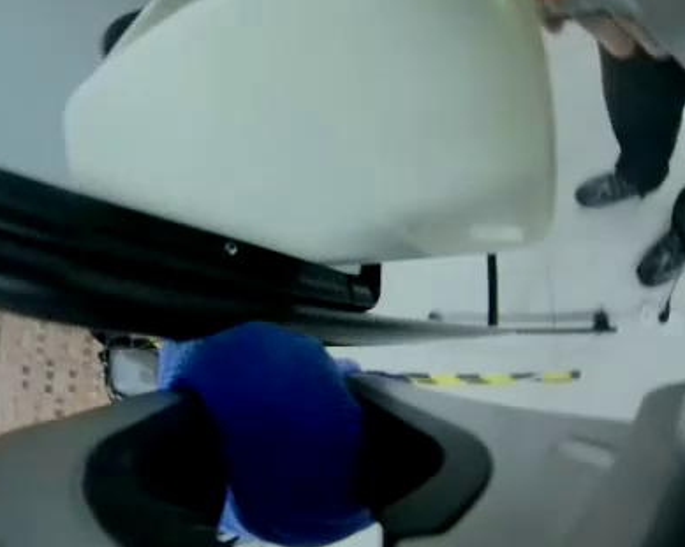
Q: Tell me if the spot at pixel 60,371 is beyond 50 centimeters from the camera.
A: Yes.
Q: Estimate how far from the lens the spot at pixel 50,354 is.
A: 76.4 centimeters.
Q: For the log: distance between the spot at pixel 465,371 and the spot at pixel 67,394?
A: 169.7 centimeters.
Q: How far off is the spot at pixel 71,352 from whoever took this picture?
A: 84.7 centimeters.
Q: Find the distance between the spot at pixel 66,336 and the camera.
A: 83.6 centimeters.
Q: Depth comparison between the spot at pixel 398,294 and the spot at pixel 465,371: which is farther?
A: The spot at pixel 398,294.
